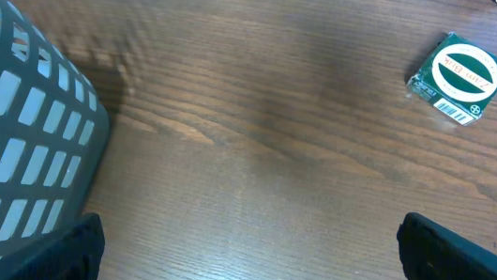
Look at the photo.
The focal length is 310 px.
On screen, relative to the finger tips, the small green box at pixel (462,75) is higher.
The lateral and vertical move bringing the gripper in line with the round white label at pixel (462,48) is 7.8in right and 0.5in up.
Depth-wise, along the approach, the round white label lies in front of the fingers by 8.3in.
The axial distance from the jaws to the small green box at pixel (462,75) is 7.6in.
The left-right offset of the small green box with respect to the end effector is 7.6in right.
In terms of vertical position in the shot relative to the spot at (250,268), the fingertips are further up.
